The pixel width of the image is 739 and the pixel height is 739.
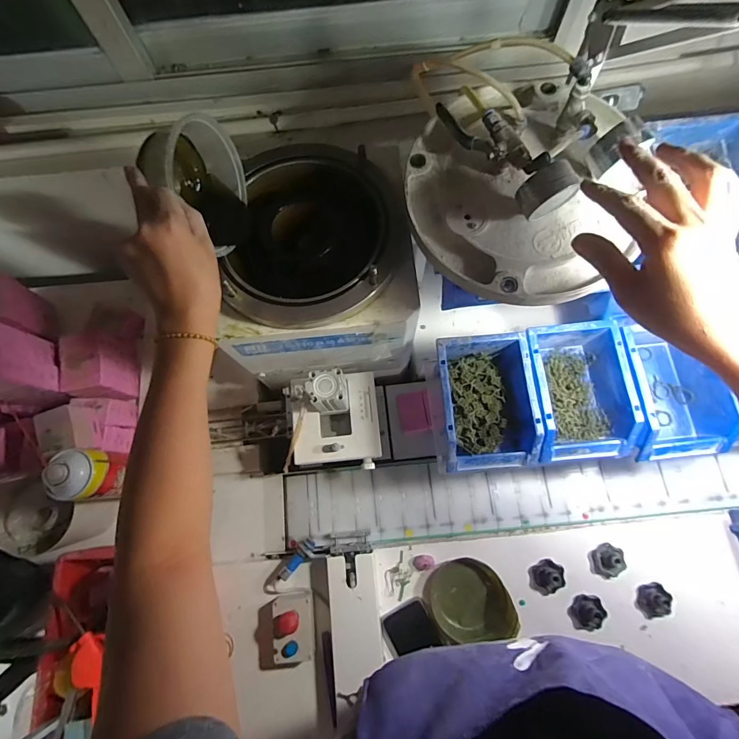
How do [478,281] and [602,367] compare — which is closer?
[478,281]

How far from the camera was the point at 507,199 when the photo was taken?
39.8cm

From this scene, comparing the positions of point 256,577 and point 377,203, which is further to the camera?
point 256,577

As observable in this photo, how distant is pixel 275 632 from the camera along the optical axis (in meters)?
0.565

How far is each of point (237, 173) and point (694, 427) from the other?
0.703m

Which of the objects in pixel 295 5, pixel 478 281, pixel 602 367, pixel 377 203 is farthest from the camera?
pixel 295 5

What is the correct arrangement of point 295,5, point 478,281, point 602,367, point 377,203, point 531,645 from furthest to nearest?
point 295,5 > point 602,367 > point 377,203 > point 478,281 > point 531,645

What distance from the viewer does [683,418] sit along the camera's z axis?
0.548 m

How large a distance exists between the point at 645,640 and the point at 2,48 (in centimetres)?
128.8

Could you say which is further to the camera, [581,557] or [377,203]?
[581,557]

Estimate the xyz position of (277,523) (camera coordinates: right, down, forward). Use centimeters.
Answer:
(-15.5, 25.9, 64.4)

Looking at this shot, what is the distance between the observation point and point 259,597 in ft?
2.019

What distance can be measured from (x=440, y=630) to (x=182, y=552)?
0.436 m

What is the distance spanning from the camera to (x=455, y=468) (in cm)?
51.3

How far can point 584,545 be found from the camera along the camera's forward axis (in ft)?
1.993

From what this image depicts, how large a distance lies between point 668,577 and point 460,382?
0.442m

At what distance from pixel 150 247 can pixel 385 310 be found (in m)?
0.254

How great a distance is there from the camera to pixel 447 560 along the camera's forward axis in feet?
1.987

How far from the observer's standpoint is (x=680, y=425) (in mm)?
547

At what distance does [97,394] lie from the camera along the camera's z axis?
2.072 feet

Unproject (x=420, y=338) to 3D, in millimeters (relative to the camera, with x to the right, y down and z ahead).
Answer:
(95, -57, 712)

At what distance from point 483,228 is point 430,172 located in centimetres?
8.6

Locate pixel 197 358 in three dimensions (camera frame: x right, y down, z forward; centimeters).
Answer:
(-15.5, -1.0, 34.4)
